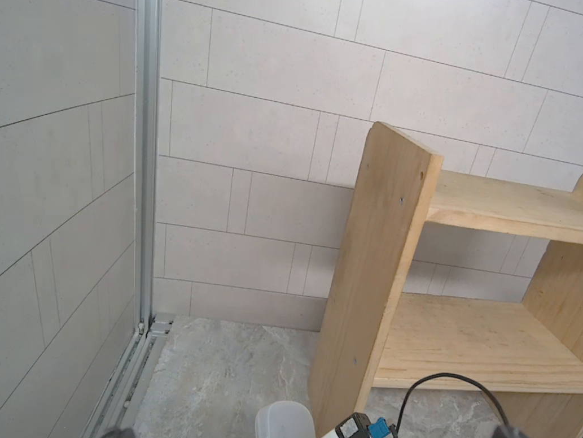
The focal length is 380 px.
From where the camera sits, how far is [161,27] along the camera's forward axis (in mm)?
639

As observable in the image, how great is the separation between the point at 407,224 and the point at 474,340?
0.940ft

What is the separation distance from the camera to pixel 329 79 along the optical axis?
678mm

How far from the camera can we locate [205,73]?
66.8cm

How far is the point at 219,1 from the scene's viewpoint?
62.6cm

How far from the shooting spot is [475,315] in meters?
0.62

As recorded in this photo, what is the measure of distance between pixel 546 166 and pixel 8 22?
87.5 centimetres

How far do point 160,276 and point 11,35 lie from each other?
54.3 centimetres

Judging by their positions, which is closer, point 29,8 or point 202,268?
point 29,8

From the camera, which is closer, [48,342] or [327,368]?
[48,342]

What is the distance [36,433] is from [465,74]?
0.82 meters

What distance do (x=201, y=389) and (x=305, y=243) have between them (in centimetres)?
32.3

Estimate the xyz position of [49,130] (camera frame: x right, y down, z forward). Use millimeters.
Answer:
(-251, -86, 416)

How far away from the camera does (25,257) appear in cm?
40.0

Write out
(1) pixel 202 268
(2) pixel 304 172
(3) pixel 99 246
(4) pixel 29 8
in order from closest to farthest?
(4) pixel 29 8, (3) pixel 99 246, (2) pixel 304 172, (1) pixel 202 268

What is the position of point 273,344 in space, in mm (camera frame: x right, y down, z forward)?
(-35, 242, 779)

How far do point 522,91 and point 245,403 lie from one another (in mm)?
737

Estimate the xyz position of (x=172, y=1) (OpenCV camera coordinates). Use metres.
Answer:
(-0.187, -0.323, 0.626)

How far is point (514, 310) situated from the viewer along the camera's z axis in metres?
0.65

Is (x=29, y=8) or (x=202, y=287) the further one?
(x=202, y=287)

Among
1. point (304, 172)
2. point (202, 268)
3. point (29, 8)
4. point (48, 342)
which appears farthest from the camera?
point (202, 268)

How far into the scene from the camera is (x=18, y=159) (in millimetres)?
373

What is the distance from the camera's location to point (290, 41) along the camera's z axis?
653 mm
